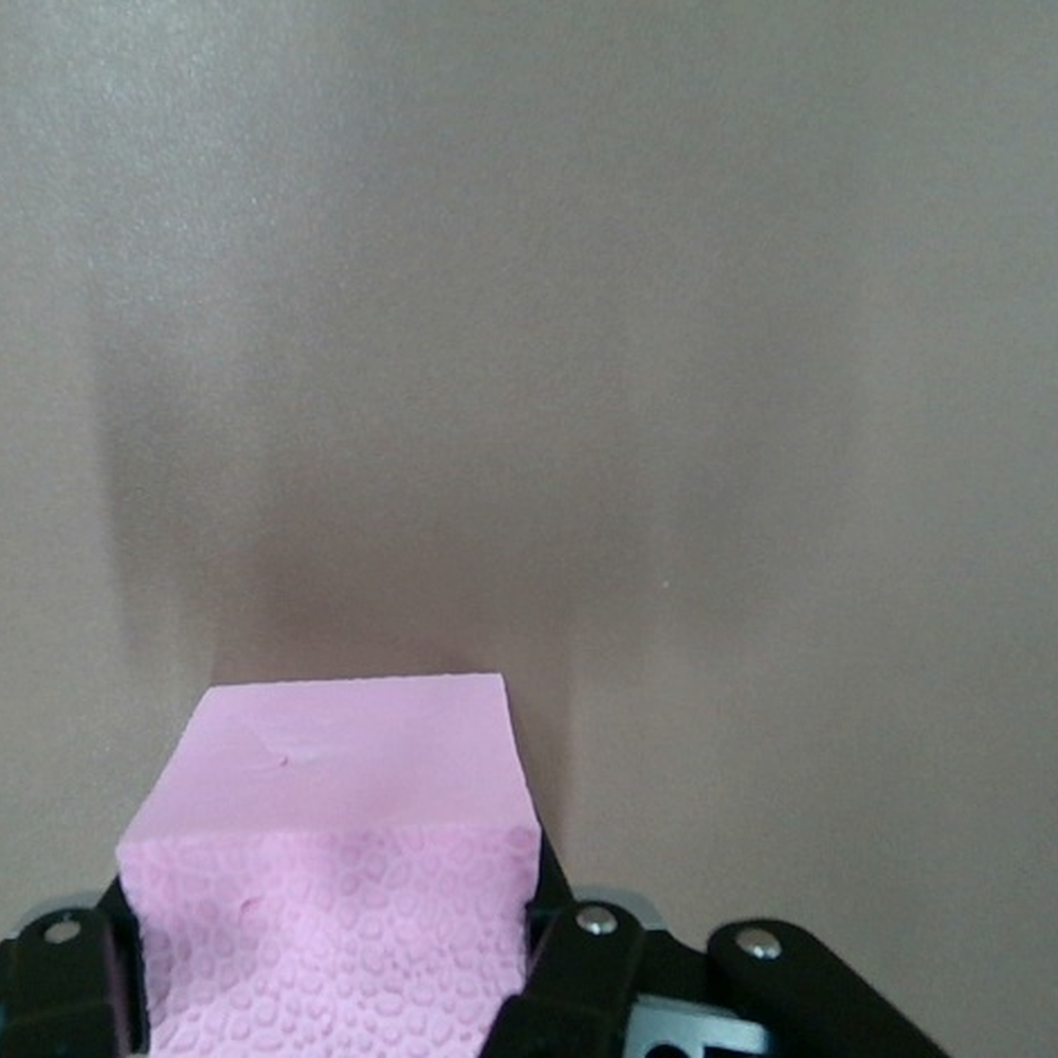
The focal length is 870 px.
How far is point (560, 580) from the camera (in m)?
0.17
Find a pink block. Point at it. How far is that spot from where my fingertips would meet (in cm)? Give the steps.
Where the fingertips would meet: pixel (350, 839), depth ≈ 16.4 cm
Pink block: pixel (329, 850), depth ≈ 11.6 cm
Forward = object depth − fingertip depth = 11.6 − 16.4 = -4.8 cm
Right of the fingertips ≈ 0.0 cm
Down from the fingertips ≈ -1.6 cm
Straight-line distance = √(forward² + right² + down²) = √((-4.8)² + 0.0² + (-1.6)²) = 5.1 cm
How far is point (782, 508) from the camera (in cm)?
17.2
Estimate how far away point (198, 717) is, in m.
0.16
